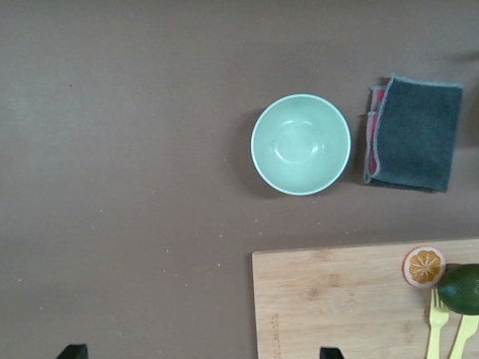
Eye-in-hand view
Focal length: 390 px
Prompt: Is the breadth of the orange slice seen at 423,268 smaller than 10 cm?
Response: Yep

